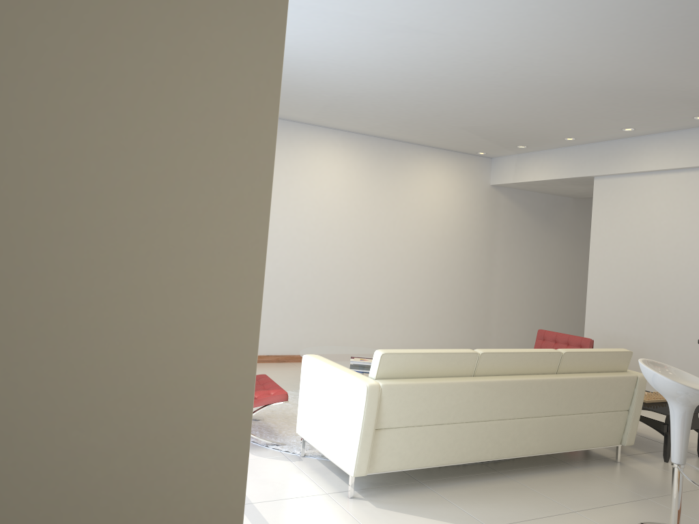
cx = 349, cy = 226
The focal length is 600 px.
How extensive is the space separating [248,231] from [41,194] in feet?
1.70

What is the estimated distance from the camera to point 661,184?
23.2 feet

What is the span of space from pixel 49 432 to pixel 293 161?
6714 millimetres

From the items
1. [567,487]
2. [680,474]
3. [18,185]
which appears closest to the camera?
[18,185]

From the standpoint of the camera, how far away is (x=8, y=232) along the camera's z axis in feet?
4.62

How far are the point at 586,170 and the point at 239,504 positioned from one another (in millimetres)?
7302

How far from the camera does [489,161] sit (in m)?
9.58

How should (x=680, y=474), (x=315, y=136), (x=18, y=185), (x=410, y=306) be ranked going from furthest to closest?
(x=410, y=306), (x=315, y=136), (x=680, y=474), (x=18, y=185)

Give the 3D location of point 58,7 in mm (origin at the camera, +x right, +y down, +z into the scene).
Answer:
(-702, -527, 1456)

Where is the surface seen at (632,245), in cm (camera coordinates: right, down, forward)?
(343, 24, 733)

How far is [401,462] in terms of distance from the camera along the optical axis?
385 centimetres

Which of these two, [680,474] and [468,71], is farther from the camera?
[468,71]

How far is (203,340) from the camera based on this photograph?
1620 millimetres

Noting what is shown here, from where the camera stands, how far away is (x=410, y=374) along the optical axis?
3862 mm

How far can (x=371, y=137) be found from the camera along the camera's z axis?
8582 mm

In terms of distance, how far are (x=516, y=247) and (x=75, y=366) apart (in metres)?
9.04

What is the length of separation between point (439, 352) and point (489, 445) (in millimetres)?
829

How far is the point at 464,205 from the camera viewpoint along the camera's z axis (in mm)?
9358

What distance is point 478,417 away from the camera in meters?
4.07

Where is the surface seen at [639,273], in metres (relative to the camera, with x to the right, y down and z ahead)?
(3.47, 0.57, 7.21)

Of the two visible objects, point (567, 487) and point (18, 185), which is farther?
point (567, 487)

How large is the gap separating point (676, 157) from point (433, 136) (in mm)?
2980
